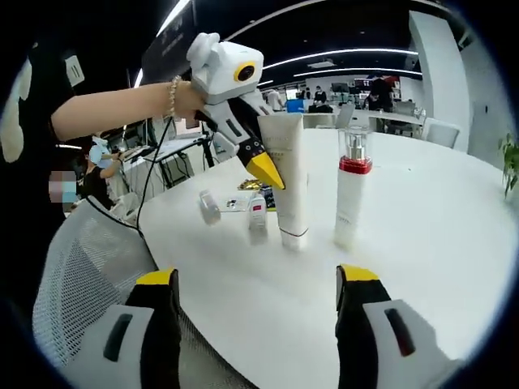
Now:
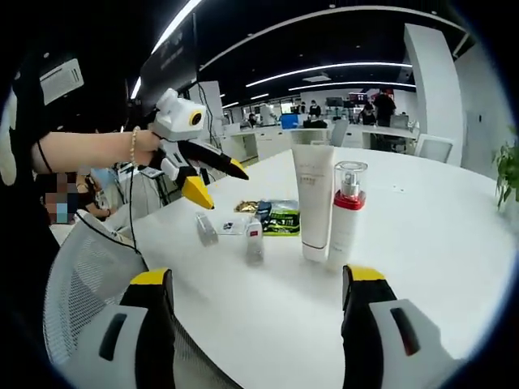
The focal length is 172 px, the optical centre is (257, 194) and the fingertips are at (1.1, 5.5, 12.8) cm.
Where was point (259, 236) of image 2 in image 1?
[262, 211]
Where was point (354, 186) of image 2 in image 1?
[360, 149]
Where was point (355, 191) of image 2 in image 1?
[361, 154]
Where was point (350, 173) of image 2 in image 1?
[355, 135]
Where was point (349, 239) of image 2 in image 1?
[355, 209]
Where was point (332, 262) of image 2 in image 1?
[338, 235]
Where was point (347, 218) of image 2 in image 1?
[353, 184]
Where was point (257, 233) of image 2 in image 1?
[260, 208]
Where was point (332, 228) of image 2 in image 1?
[339, 196]
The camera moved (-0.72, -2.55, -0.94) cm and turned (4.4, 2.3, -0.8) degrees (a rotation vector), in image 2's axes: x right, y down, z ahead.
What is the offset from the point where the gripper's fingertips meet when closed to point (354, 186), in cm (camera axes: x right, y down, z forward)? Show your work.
Match in image 1: (360, 149)
Lens distortion: too large to triangulate
Depth ≈ 17.6 cm
Right of the camera ≈ 11.3 cm
Down from the camera ≈ -0.9 cm
Offset = (right, down, depth) − fingertips = (11.3, -0.9, 17.6) − (1.1, 5.5, 12.8) = (10.2, -6.4, 4.8) cm
Would the fingertips close on that exact spot? no
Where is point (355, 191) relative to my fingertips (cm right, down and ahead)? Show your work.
Match in image 1: (361, 154)
Lens distortion: too large to triangulate
Depth ≈ 17.8 cm
Right of the camera ≈ 11.5 cm
Down from the camera ≈ -0.4 cm
Offset = (right, down, depth) − fingertips = (11.5, -0.4, 17.8) − (1.1, 5.5, 12.8) = (10.4, -5.9, 5.0) cm
Would the fingertips close on that exact spot? no
